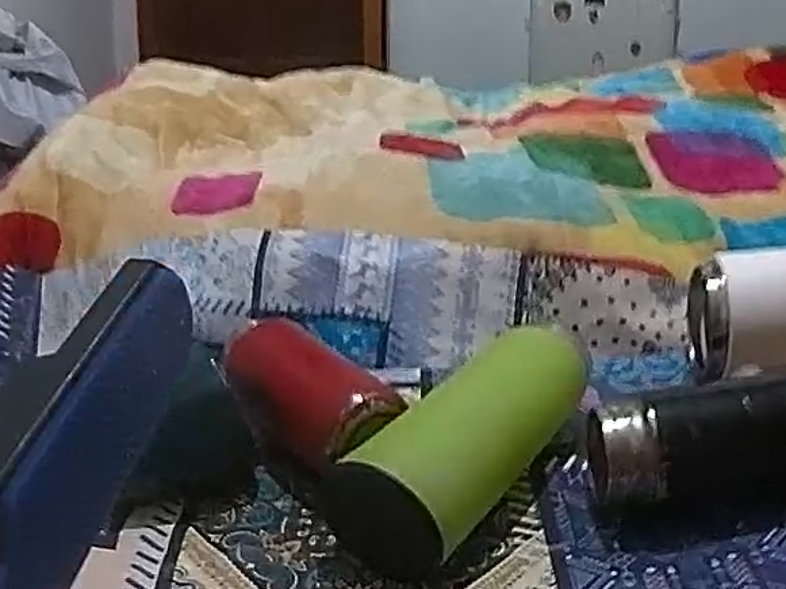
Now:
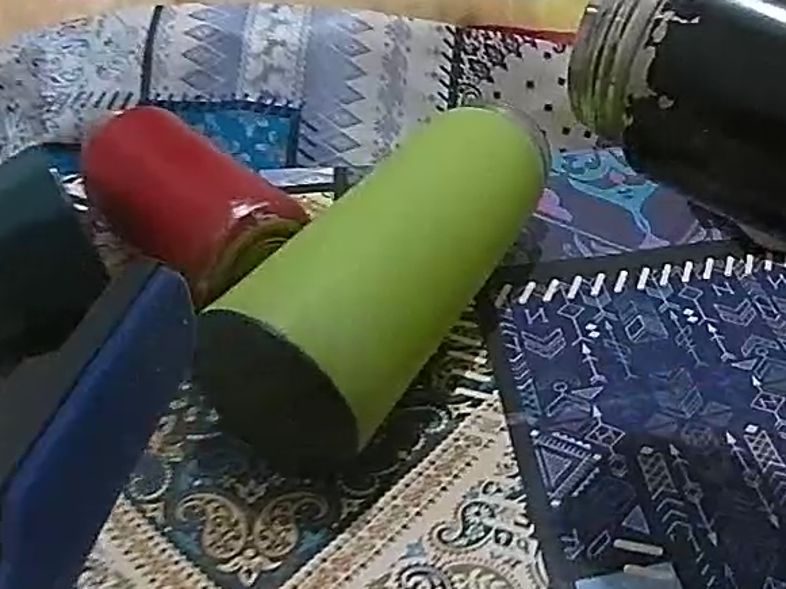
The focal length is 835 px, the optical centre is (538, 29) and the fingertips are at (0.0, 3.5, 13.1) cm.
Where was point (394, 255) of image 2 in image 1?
[471, 430]
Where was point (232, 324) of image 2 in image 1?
[355, 471]
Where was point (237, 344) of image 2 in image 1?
[356, 487]
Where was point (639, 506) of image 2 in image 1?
out of view
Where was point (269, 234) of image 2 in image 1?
[379, 415]
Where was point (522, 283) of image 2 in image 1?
[566, 456]
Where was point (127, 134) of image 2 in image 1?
[265, 341]
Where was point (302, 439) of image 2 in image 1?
[397, 556]
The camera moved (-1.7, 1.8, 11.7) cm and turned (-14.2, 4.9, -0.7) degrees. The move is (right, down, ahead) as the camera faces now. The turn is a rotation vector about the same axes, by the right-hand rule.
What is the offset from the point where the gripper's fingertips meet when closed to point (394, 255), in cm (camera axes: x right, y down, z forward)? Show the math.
Match in image 1: (471, 430)
Lens distortion: too large to triangulate
Depth by eye ≈ 26.2 cm
Right of the camera ≈ -4.7 cm
Down from the camera ≈ 7.3 cm
Offset = (right, down, depth) - fingertips = (-4.7, 7.3, 26.2) - (0.0, 3.5, 13.1) = (-4.7, 3.8, 13.1) cm
Would the fingertips close on that exact spot? no
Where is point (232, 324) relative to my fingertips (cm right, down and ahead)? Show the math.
Match in image 1: (355, 471)
Lens distortion: too large to triangulate
Depth by eye ≈ 21.7 cm
Right of the camera ≈ -8.8 cm
Down from the camera ≈ 8.4 cm
Offset = (right, down, depth) - fingertips = (-8.8, 8.4, 21.7) - (0.0, 3.5, 13.1) = (-8.8, 4.9, 8.6) cm
Would the fingertips close on that exact spot? no
